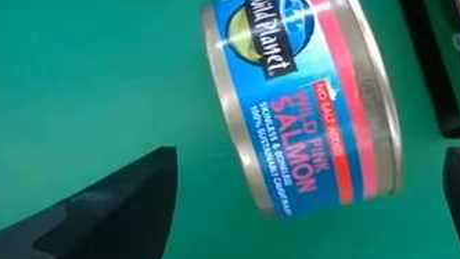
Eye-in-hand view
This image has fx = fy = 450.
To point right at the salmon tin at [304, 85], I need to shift 0.3 centimetres right and 1.4 centimetres up.
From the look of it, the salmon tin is 12.1 centimetres from the camera.
